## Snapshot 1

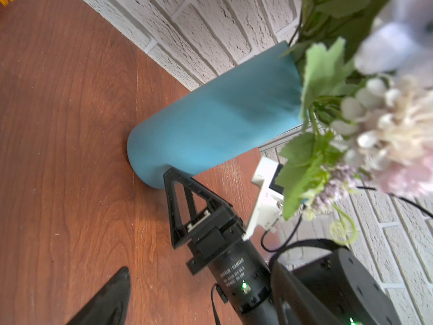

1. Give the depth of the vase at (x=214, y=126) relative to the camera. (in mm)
The vase at (x=214, y=126) sits about 189 mm away.
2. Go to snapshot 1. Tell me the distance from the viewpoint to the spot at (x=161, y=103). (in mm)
It's roughly 345 mm from the lens.
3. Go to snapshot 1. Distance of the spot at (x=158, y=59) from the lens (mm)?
Roughly 398 mm.
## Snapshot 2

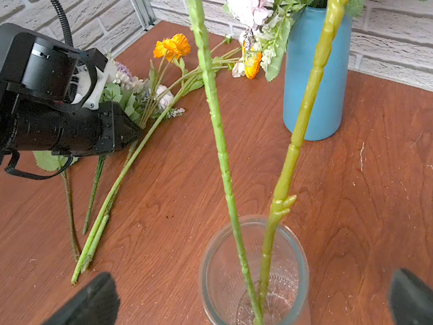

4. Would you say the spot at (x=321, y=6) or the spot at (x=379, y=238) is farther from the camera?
The spot at (x=379, y=238).
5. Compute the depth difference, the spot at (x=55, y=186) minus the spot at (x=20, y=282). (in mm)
It's 81 mm farther away.
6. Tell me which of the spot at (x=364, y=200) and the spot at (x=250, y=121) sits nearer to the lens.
Closer: the spot at (x=364, y=200)
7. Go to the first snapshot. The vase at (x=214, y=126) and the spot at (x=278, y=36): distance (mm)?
Estimated: 343 mm.
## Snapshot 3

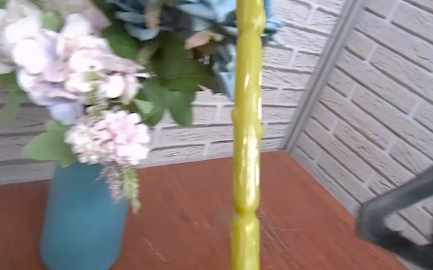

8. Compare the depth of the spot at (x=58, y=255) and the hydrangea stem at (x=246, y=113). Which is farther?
The spot at (x=58, y=255) sits farther back.
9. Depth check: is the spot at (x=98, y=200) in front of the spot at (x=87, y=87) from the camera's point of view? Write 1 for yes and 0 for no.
0
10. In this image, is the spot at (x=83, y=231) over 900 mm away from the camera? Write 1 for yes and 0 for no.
0
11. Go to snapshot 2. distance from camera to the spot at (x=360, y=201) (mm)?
377 mm.
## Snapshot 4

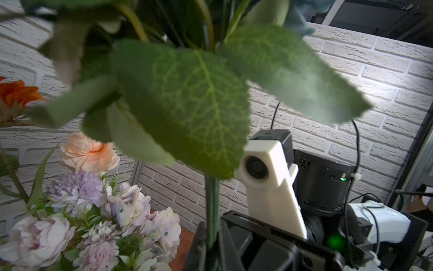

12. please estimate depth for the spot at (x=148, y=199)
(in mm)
Maybe 255 mm.
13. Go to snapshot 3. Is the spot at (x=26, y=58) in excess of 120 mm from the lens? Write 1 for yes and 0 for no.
1
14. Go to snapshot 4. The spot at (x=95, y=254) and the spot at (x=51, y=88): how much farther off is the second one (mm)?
The spot at (x=51, y=88) is 226 mm farther back.
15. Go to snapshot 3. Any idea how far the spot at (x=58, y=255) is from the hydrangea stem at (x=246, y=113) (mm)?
I'd say 421 mm.
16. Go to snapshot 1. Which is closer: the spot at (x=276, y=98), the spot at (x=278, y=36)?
Going with the spot at (x=276, y=98).
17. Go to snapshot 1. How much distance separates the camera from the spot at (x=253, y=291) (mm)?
Close to 180 mm.
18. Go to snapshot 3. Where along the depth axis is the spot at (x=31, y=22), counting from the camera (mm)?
That's 279 mm.
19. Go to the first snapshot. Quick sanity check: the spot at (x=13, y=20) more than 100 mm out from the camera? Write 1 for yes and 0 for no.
1
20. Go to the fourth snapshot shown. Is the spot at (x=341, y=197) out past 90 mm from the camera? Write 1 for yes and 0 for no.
1
